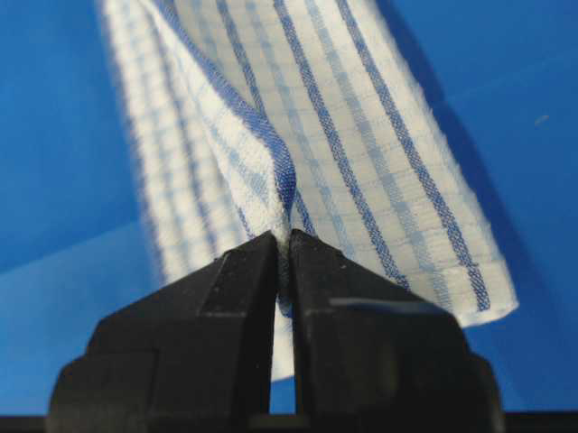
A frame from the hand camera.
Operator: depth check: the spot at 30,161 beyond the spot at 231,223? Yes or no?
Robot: Yes
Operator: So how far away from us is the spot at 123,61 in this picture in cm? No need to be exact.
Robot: Estimated at 31 centimeters.
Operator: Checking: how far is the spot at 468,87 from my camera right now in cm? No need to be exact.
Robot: Roughly 24 centimeters from the viewpoint.
